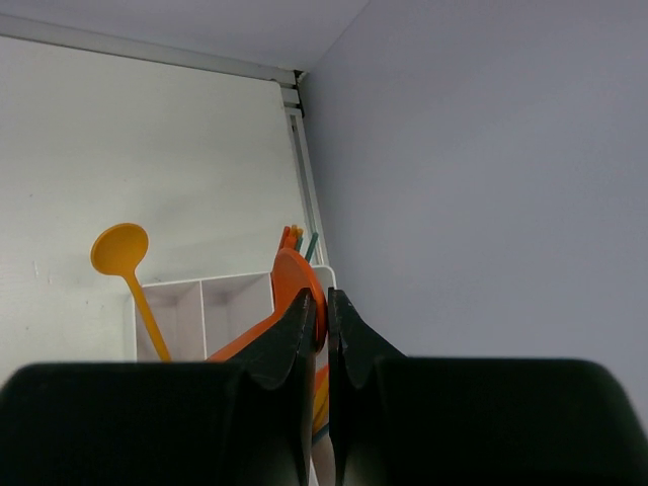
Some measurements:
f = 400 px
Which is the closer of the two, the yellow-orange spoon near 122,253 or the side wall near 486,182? yellow-orange spoon
